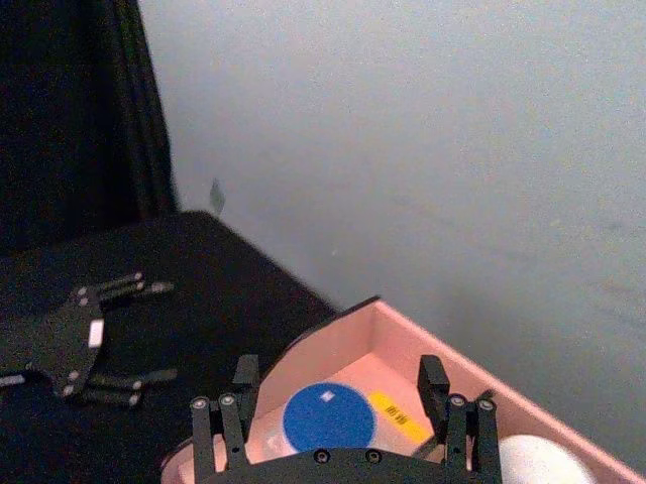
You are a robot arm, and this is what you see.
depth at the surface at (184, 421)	0.378 m
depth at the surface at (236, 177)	0.661 m
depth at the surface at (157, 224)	0.752 m
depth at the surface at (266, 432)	0.275 m
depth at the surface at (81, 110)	0.754 m
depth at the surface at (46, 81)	0.705 m
